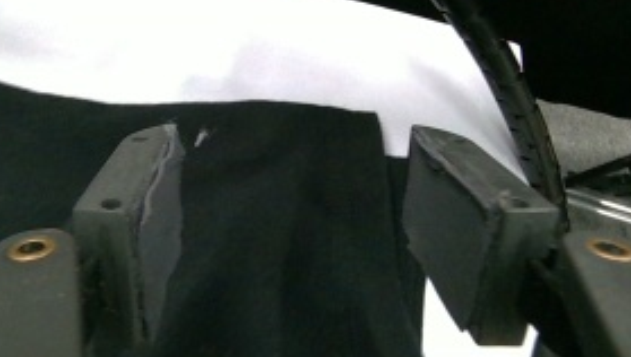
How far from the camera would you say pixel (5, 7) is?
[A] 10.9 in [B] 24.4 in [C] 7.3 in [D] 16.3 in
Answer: [C]
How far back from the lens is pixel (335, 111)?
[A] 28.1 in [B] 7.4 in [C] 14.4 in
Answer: [B]
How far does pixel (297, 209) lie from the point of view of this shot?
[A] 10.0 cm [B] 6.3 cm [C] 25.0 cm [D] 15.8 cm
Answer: [D]
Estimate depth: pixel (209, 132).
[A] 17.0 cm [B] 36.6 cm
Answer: [A]
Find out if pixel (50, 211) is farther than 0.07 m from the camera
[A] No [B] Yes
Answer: [B]
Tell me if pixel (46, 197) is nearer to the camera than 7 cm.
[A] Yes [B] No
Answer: [B]
